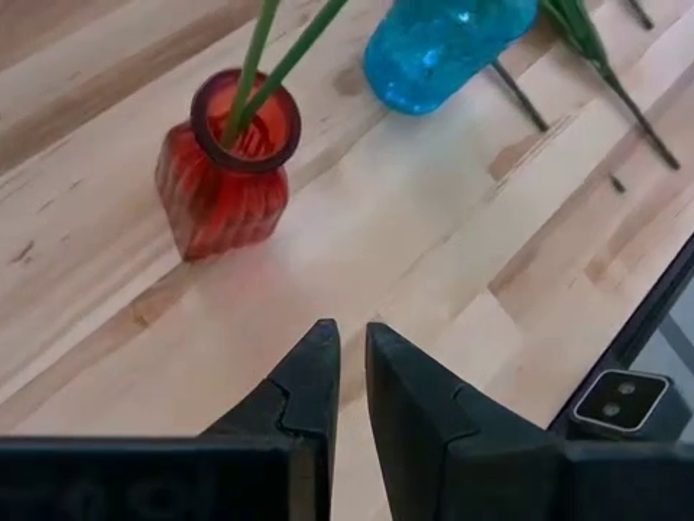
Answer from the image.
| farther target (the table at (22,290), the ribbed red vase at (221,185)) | table |
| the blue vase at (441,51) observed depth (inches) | 9.9 |
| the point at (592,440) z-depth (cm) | 29.5 |
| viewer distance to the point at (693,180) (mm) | 398 |
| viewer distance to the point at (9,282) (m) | 0.214 |
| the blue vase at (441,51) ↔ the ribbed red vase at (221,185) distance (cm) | 14.8 |
